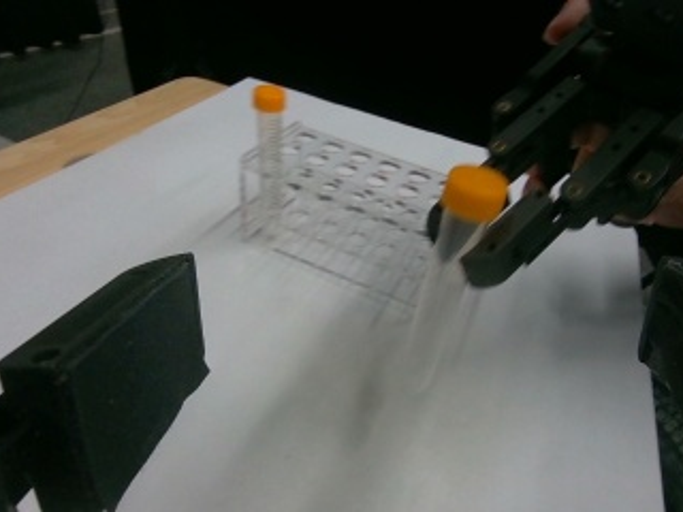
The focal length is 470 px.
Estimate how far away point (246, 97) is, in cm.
56.9
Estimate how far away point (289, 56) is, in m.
1.23
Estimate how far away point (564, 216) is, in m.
0.17
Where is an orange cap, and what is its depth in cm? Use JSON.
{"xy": [472, 197], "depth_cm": 15.3}
